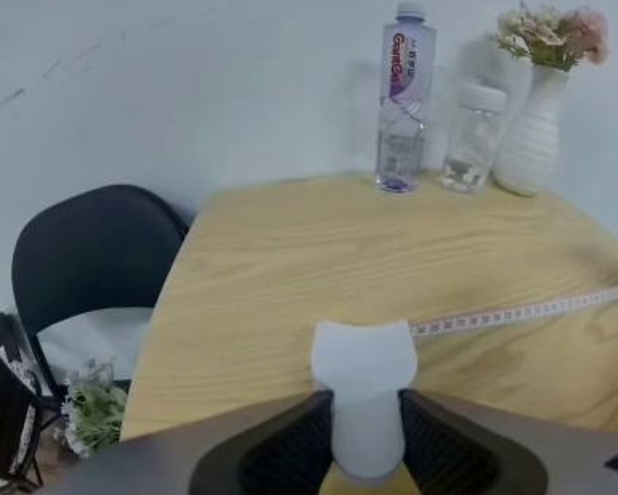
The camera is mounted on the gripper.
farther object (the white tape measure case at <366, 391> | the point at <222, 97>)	the point at <222, 97>
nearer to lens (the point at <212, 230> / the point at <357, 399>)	the point at <357, 399>
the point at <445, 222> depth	24.6cm
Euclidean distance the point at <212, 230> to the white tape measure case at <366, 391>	24.8cm
